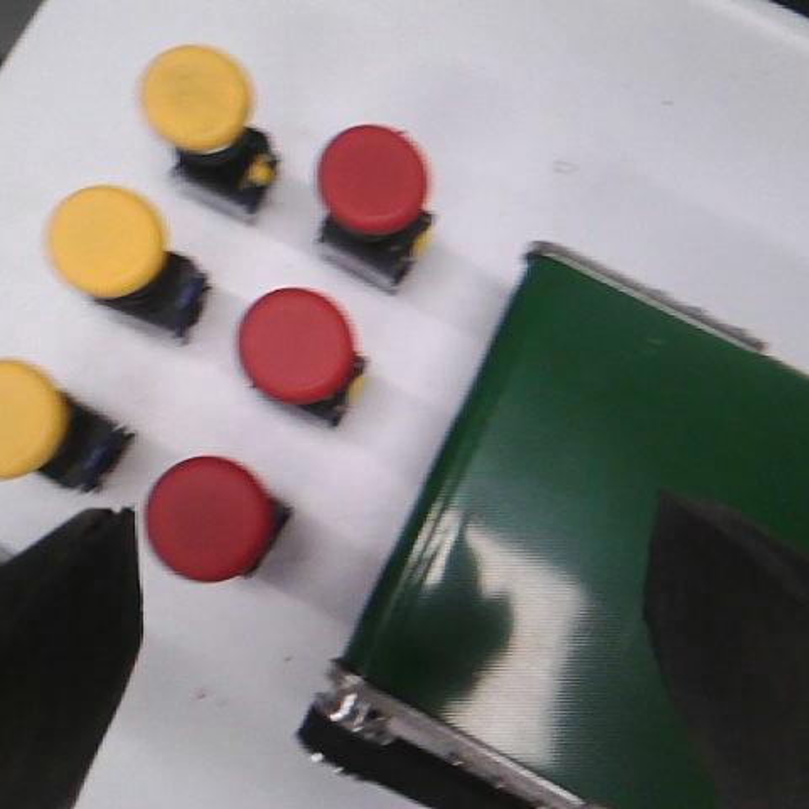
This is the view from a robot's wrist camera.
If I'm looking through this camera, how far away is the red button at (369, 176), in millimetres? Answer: approx. 274 mm
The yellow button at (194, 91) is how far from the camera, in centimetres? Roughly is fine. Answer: approx. 28 cm
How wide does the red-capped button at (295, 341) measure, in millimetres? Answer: approx. 36 mm
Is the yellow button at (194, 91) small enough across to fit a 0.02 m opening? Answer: no
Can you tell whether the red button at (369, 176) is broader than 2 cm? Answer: yes
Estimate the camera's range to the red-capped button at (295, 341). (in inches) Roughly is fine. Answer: approx. 10 in
